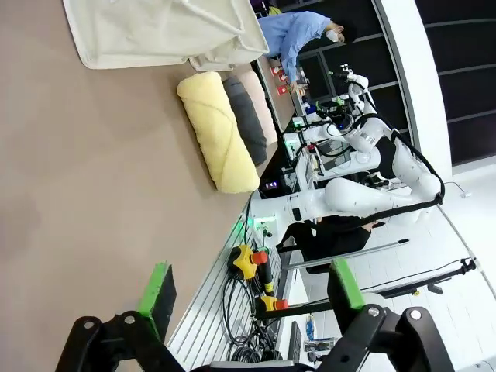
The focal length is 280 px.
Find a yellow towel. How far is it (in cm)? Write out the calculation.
Location: (218, 132)
Edges: (194, 75), (240, 192)
Span in pixels = √((240 - 194)² + (192 - 75)²) = 126 px
Real span ≈ 21.6 cm
Depth = focal length · real span / span in pixels = 280 · 21.6 / 126 = 48.0 cm
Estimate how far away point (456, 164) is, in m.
3.425
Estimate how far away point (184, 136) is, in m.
0.451
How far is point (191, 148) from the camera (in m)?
0.463
